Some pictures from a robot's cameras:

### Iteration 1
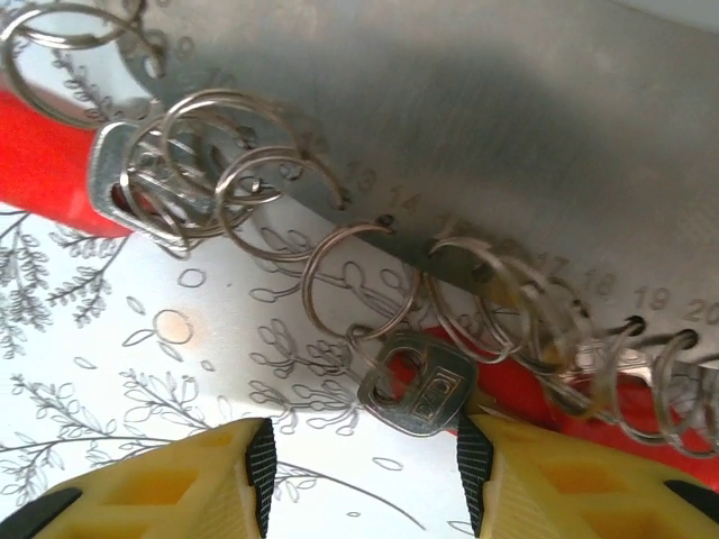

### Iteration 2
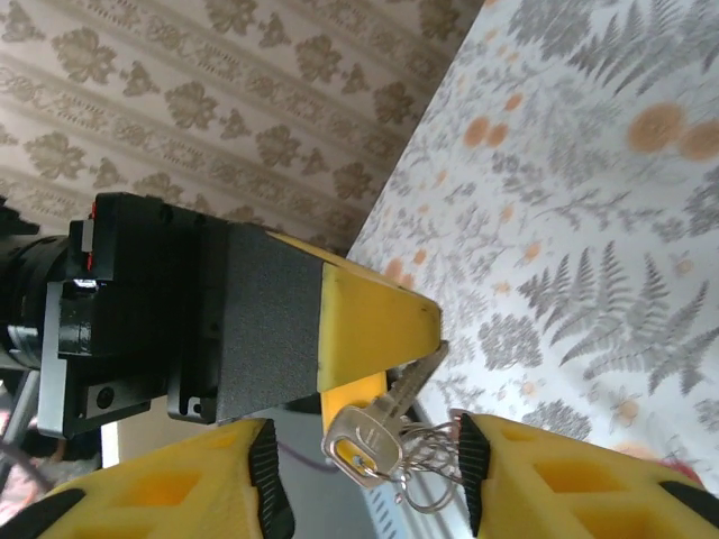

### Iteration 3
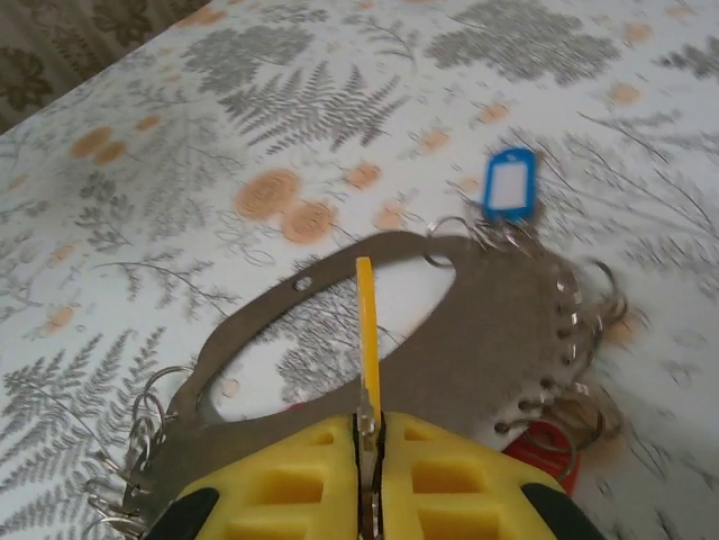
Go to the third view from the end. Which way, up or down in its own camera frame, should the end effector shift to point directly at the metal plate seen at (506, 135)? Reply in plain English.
Aiming the end effector at the metal plate seen at (506, 135) requires, in the camera image, a move up.
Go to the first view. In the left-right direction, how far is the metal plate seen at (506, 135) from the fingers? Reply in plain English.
Seen from the wrist camera, the metal plate seen at (506, 135) is offset from the fingertips by 0.023m to the right.
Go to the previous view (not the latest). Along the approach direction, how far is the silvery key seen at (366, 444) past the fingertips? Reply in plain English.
Projected onto the approach axis, the distance from the fingertips to the silvery key seen at (366, 444) comes to 0.030m.
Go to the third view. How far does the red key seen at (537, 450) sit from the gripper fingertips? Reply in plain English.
The gap between the jaw tips and the red key seen at (537, 450) is about 0.067m.
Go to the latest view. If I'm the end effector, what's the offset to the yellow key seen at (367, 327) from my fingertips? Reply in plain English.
Expressed in the hand's own frame, the displacement to the yellow key seen at (367, 327) is 0.000m to the left, 0.028m up and 0.001m back.
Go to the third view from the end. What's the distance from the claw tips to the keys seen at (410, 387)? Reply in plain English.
Distance from the claw tips to the keys seen at (410, 387) is estimated at 0.014m.
